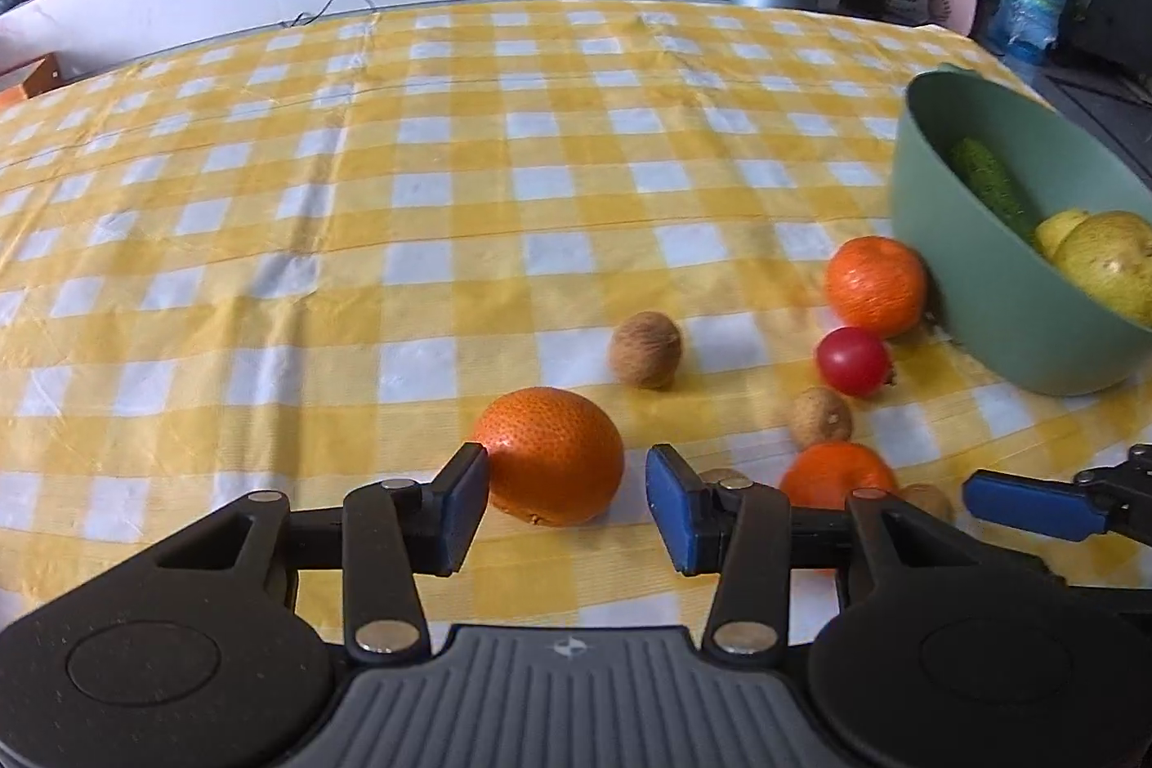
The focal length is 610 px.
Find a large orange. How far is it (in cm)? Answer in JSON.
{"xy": [551, 453], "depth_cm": 14.9}
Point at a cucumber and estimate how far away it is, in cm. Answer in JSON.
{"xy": [995, 186], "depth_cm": 25.9}
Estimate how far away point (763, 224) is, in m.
0.29
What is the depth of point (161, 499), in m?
0.18
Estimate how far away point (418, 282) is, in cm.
25.5
